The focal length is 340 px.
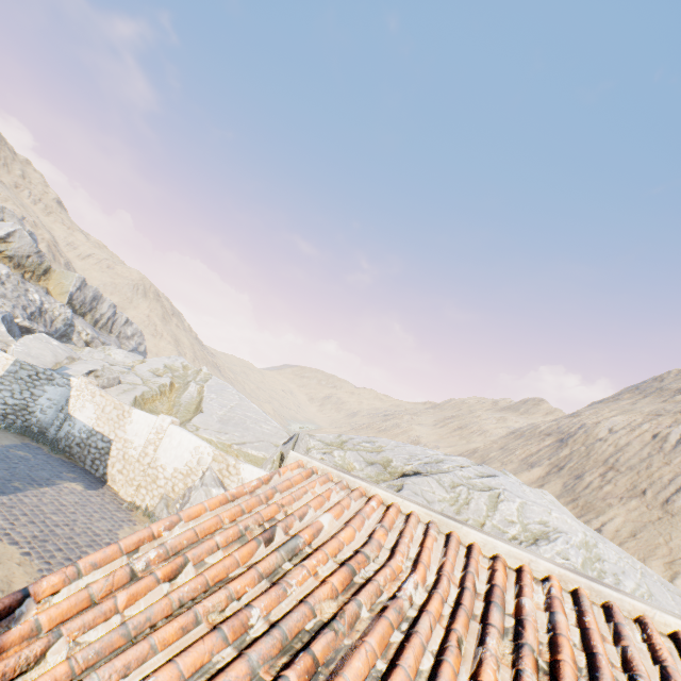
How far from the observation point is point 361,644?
1.71 metres

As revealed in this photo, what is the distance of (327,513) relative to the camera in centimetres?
283

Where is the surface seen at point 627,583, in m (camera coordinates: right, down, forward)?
(9.29, 7.88, 11.03)

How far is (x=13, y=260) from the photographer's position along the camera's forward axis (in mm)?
32125

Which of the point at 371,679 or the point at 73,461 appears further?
the point at 73,461

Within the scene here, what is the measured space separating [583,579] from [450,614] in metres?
1.26

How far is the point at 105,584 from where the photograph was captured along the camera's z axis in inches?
70.4

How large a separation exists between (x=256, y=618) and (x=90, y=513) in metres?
12.4

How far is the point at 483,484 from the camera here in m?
13.9

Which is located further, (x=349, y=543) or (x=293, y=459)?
(x=293, y=459)

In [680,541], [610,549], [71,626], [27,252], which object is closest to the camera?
[71,626]

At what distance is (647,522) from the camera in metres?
28.0

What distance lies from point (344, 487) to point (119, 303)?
8702 cm

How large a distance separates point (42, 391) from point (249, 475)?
12674mm

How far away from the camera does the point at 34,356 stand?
18.8 meters

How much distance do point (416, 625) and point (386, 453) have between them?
43.9 feet

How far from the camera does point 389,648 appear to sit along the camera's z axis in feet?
5.84

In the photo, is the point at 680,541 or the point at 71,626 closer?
the point at 71,626

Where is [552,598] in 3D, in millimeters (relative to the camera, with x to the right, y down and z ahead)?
(1481, 1800, 2375)

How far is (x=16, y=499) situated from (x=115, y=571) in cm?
1204

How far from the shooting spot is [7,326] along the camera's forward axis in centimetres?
2295

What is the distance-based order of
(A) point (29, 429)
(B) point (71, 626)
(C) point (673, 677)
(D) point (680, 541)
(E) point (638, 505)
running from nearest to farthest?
(B) point (71, 626), (C) point (673, 677), (A) point (29, 429), (D) point (680, 541), (E) point (638, 505)

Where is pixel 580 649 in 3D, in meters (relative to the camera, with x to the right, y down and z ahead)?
(1.43, 1.84, 2.03)
